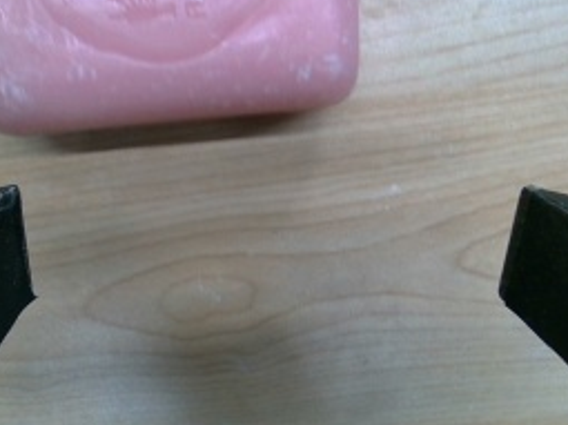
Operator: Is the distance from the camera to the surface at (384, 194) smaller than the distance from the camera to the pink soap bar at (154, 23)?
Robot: no
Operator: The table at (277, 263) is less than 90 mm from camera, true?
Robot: no
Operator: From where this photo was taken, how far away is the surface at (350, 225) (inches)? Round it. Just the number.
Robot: 5
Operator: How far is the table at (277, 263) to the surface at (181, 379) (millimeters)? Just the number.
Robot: 40
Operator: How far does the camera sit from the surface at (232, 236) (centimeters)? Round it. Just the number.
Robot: 12
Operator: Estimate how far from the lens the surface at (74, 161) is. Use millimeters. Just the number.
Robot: 112
